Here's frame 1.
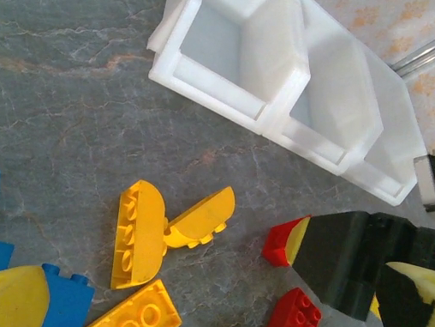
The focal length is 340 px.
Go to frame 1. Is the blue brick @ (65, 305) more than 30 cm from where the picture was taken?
no

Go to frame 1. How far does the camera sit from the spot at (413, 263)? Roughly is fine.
18 cm

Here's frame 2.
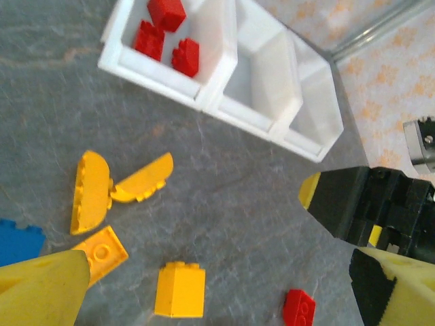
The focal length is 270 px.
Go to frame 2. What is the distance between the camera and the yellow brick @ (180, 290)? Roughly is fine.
23 cm

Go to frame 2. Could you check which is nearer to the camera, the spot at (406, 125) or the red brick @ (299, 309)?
the spot at (406, 125)

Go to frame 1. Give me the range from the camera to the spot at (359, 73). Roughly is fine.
40 cm

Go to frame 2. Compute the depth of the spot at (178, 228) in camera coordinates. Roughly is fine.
28 cm

